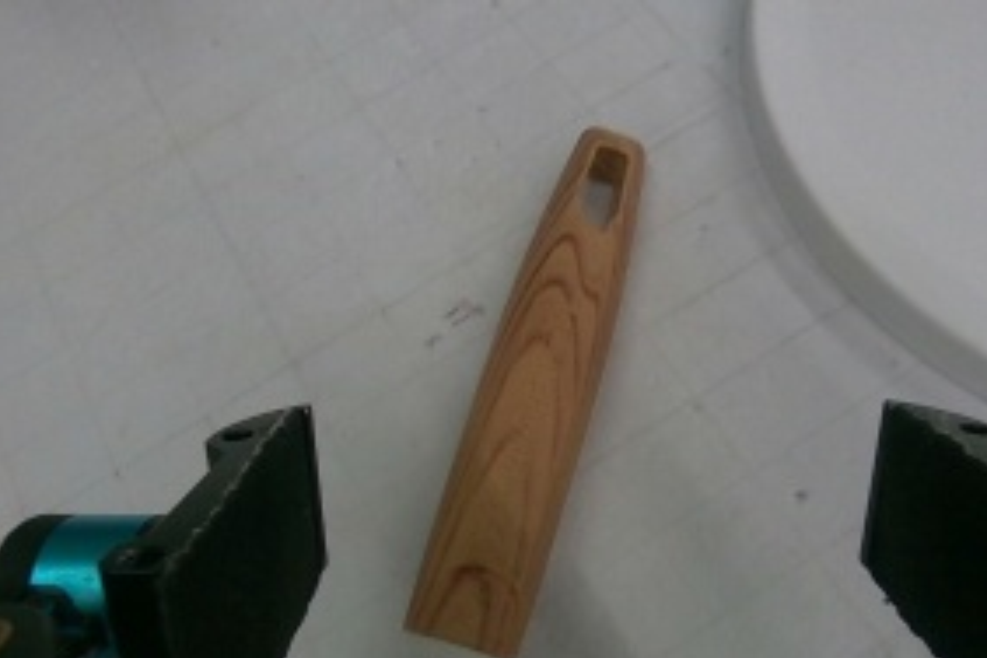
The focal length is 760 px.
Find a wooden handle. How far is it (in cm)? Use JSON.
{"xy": [491, 540], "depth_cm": 13.7}
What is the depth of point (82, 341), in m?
0.187
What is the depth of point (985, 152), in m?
0.152
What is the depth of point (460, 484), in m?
0.142
